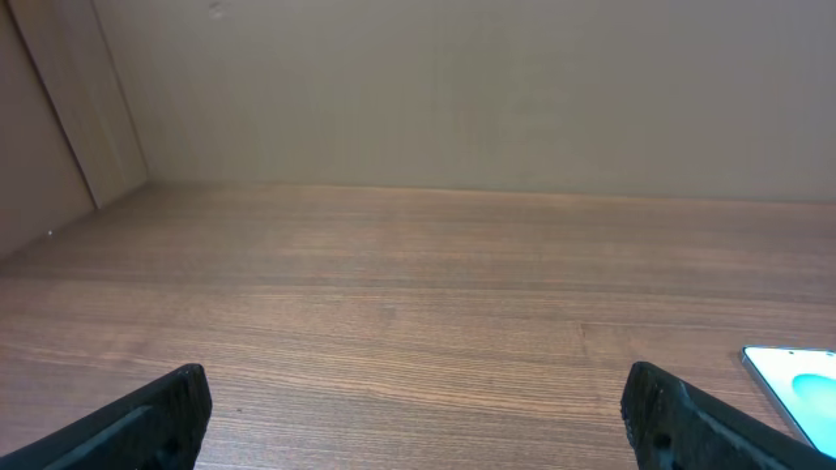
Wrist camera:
(1) State the lateral offset of the phone with respect to the gripper tips.
Solution: 277mm to the right
(2) Along the gripper's axis, how far is the phone ahead of the jaws?
Solution: 164mm
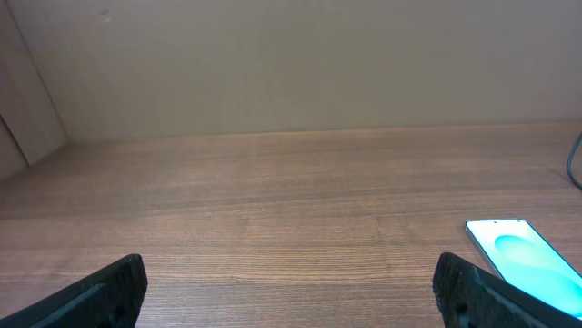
(3) State the lateral offset of the phone with respect to the gripper tips.
Solution: 238mm to the right
(4) Along the gripper's axis, how far is the phone ahead of the jaws?
Solution: 158mm
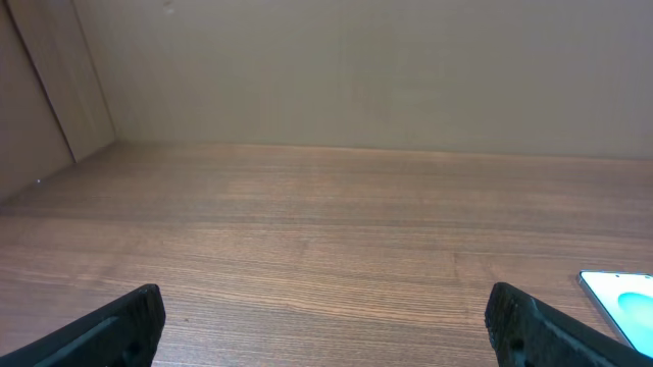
(5) State the lateral offset of the phone with respect to the gripper tips.
Solution: 278mm to the right
(6) Along the gripper's axis, how far is the phone ahead of the jaws?
Solution: 164mm
